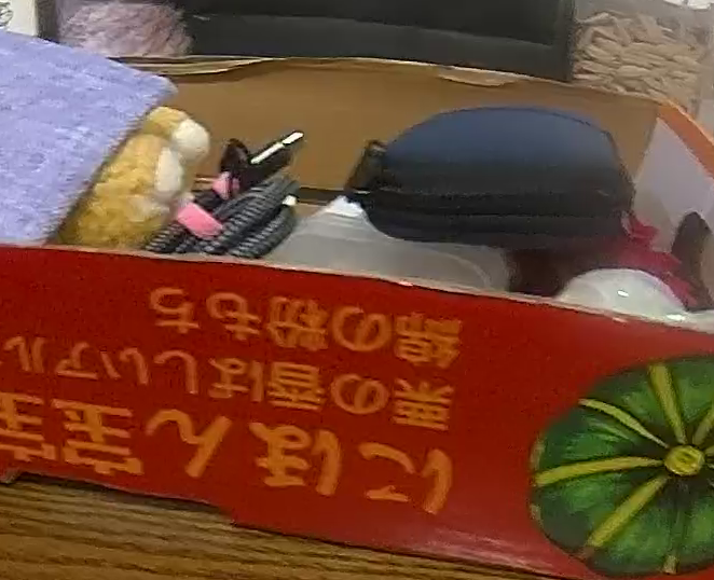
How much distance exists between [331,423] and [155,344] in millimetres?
39

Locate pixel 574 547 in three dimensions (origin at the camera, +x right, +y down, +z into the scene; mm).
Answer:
(49, 55, 167)

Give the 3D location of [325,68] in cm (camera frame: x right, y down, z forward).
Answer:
(-1.3, -10.1, 35.6)

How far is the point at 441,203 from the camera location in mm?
193

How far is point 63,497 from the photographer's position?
0.188 metres

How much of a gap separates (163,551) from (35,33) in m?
0.567

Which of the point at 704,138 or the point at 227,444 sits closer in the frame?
the point at 227,444

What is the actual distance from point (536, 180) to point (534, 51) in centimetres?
37.5

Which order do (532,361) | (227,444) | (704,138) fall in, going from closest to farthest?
(532,361) < (227,444) < (704,138)

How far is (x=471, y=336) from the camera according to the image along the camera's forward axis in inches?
5.78

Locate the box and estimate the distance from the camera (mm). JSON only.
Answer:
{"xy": [255, 415], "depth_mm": 163}

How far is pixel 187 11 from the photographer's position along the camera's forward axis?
617 mm

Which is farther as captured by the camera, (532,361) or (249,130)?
(249,130)

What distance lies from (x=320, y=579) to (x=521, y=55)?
44.3 centimetres

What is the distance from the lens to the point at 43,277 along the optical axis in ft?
0.505

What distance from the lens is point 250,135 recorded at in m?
0.375

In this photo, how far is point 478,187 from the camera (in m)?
0.191

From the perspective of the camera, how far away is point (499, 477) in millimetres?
161

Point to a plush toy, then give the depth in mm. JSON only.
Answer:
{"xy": [146, 177], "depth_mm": 272}
